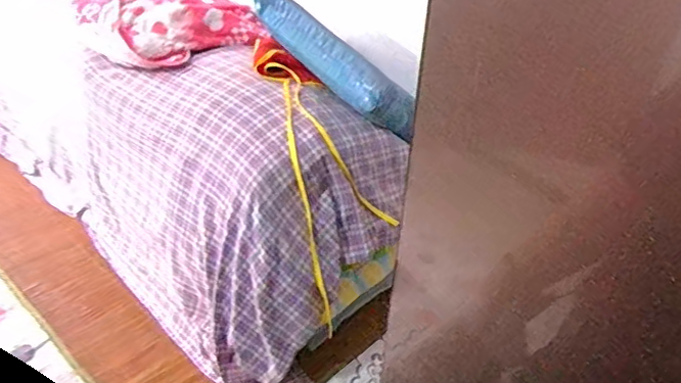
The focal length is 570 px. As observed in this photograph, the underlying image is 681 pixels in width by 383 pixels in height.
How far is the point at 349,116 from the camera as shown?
3.727 feet

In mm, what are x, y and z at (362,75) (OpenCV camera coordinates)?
(44, -224, 1114)

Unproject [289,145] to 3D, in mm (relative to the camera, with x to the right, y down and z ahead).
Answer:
(-92, -84, 1069)

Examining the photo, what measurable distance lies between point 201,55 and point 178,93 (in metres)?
0.112

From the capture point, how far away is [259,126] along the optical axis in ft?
3.574

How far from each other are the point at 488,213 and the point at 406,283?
0.294 m

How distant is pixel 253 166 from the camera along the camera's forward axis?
1.053m

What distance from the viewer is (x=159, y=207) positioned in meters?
1.191

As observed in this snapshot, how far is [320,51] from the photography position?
3.805 ft

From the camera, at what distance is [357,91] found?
3.676 ft

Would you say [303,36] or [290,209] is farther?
[303,36]

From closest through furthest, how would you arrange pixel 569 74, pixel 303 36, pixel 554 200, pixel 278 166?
pixel 278 166 < pixel 303 36 < pixel 569 74 < pixel 554 200

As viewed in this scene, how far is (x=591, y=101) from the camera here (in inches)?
53.28

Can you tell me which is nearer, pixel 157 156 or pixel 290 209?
pixel 290 209

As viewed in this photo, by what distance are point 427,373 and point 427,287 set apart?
353 millimetres

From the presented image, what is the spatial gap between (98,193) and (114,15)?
0.391m

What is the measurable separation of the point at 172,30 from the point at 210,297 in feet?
1.840

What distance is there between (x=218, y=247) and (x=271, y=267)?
0.368 feet

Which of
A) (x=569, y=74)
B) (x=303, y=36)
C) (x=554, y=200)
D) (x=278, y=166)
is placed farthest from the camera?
(x=554, y=200)

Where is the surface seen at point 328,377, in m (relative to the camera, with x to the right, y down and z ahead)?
(-0.024, 0.388, 1.177)

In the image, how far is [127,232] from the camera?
129.2cm

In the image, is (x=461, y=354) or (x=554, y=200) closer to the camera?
(x=461, y=354)

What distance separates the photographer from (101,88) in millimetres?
1219
